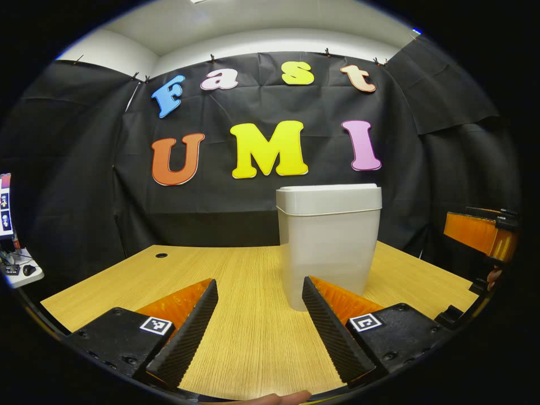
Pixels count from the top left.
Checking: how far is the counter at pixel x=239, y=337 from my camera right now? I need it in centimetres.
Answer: 22 cm
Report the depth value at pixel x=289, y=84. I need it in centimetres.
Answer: 75 cm
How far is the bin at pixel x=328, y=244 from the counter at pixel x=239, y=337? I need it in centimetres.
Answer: 24 cm
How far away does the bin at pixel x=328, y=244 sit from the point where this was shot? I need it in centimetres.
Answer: 28 cm
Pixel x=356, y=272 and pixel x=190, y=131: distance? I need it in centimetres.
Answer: 91 cm
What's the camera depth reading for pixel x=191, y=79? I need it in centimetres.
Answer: 76 cm
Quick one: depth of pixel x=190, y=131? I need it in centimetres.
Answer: 76 cm
